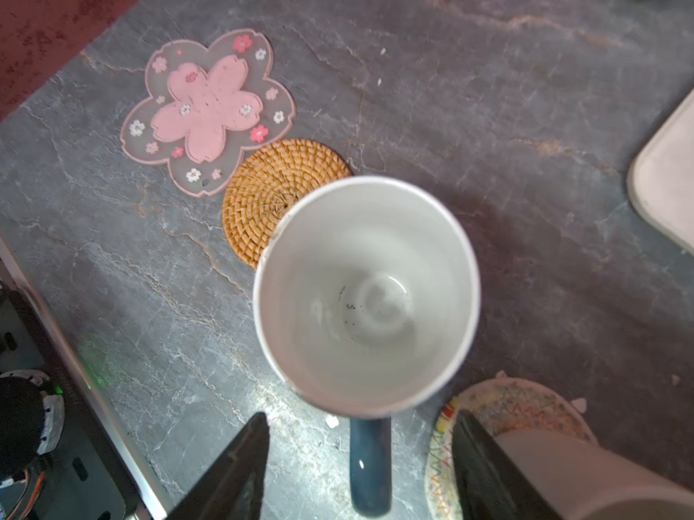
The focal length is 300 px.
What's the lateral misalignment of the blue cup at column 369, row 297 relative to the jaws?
Right 1.1 centimetres.
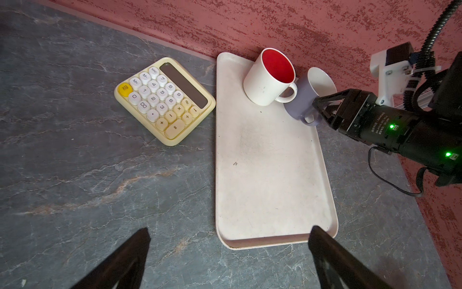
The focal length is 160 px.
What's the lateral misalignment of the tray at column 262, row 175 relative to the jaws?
Right 6.9 centimetres.
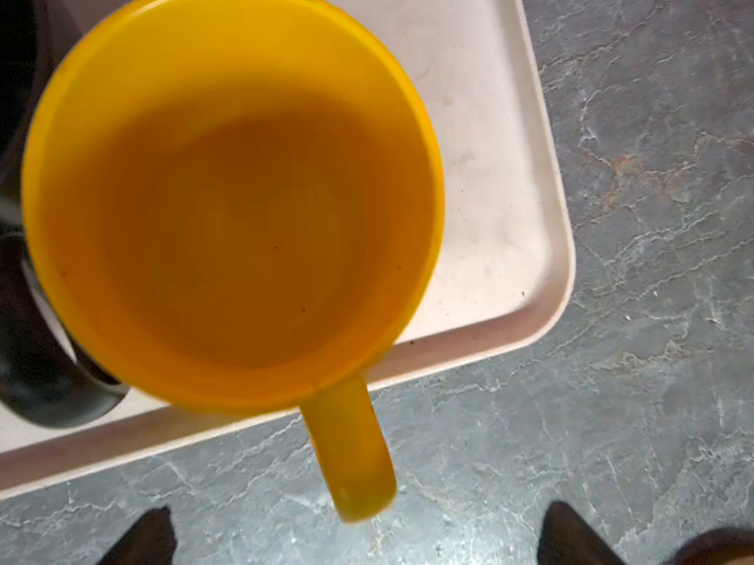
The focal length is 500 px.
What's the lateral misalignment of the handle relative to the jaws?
Left 0.1 centimetres.
